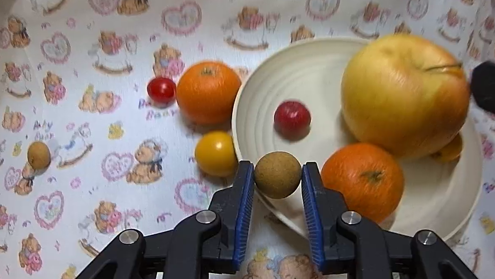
**Question:** Give me the width of the red cherry tomato at x=291, y=119, please.
**Answer:** 2.7 cm

**Question:** How far apart are the red cherry tomato at x=291, y=119 and the yellow tomato at x=215, y=152 in real space, point to point?
(1) 4.0 cm
(2) 1.9 cm
(3) 5.7 cm
(4) 2.8 cm
**Answer:** (3)

**Question:** Not the pixel distance, the real one: how far is the cream plate at x=434, y=199 from the small brown round fruit at x=278, y=176?
(1) 34.3 cm
(2) 20.4 cm
(3) 12.1 cm
(4) 57.8 cm
**Answer:** (3)

**Question:** Hey, which is nearer the camera, the red cherry tomato at x=291, y=119 or the big yellow apple at x=405, y=95?
(1) the big yellow apple
(2) the red cherry tomato
**Answer:** (1)

